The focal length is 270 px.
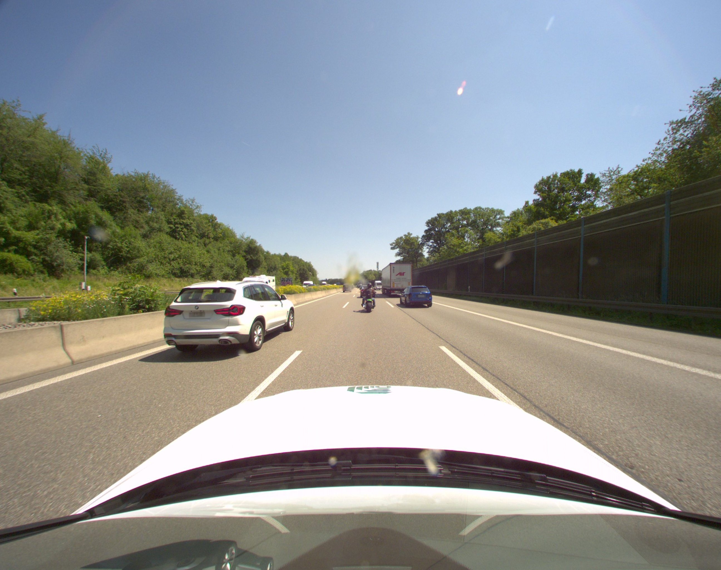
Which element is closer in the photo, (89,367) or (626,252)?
(89,367)

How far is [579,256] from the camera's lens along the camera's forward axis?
14.7 meters

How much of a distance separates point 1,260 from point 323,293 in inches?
1198

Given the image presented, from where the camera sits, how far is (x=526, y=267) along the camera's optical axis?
19.5 m

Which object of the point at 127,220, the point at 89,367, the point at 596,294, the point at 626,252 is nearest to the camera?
the point at 89,367

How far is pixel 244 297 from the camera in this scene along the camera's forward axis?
6615mm

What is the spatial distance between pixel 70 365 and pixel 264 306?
149 inches

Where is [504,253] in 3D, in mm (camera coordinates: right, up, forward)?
(11797, 2519, 22878)

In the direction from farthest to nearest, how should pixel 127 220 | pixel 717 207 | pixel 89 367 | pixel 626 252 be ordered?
pixel 127 220 → pixel 626 252 → pixel 717 207 → pixel 89 367

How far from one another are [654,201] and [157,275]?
2112 inches

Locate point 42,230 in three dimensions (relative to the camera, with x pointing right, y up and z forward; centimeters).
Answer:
(-3353, 546, 2803)

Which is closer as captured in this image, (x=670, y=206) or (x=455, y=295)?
(x=670, y=206)

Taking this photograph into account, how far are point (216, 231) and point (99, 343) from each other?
74.5 meters

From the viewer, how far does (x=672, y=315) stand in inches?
390

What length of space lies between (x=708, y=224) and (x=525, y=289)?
1081 centimetres

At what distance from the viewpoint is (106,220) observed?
34076mm

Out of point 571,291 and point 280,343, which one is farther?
point 571,291

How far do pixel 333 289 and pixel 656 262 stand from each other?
148 ft

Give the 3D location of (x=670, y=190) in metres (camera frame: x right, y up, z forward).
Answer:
(11.76, 3.52, 10.39)

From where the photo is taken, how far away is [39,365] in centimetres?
485

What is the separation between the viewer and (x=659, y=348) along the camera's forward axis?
6.03 m

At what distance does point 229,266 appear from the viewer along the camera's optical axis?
6749 cm

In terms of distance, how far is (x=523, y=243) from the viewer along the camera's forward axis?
20148mm
